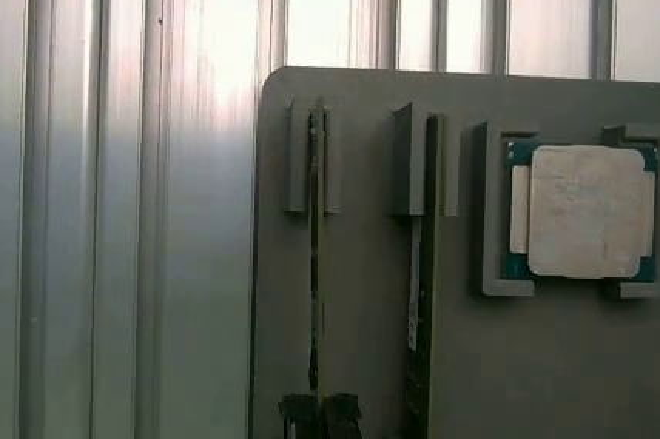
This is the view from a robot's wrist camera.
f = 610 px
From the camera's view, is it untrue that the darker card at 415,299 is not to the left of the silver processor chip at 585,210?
yes
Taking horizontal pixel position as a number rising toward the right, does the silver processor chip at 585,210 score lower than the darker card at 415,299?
no
